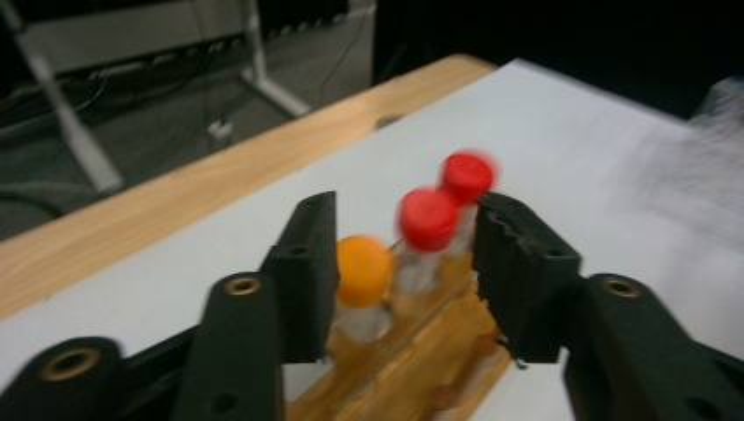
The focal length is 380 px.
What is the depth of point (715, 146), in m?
0.29
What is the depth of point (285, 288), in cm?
7.6
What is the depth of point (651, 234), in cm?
31.6
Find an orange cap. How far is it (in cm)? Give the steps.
Position in the image: (365, 258)
Opposite edges: (364, 235), (364, 306)
Apparent span = 306 - 235 = 71 px
Real span: about 2.2 cm
Depth = focal length * real span / apparent span = 380 * 2.2 / 71 = 11.8 cm
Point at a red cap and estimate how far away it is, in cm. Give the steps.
Position in the image: (427, 207)
Opposite edges: (428, 188), (428, 251)
Apparent span = 251 - 188 = 63 px
Real span: about 2.2 cm
Depth = focal length * real span / apparent span = 380 * 2.2 / 63 = 13.3 cm
